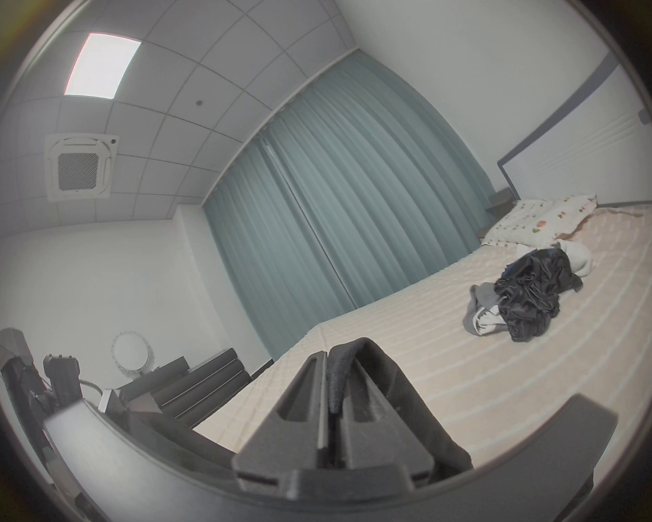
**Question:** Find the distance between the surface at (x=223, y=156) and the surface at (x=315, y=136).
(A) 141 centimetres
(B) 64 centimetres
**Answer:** (A)

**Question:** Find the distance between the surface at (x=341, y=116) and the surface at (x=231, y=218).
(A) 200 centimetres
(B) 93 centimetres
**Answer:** (A)

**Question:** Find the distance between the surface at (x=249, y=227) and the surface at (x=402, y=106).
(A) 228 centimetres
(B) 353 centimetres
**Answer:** (A)

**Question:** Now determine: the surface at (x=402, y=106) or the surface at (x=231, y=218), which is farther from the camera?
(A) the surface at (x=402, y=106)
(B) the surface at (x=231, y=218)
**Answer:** (B)

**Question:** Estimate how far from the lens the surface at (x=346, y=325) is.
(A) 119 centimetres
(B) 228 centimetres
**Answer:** (A)

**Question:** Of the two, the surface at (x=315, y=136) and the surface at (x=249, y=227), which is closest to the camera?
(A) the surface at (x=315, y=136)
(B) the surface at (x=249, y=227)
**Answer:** (A)

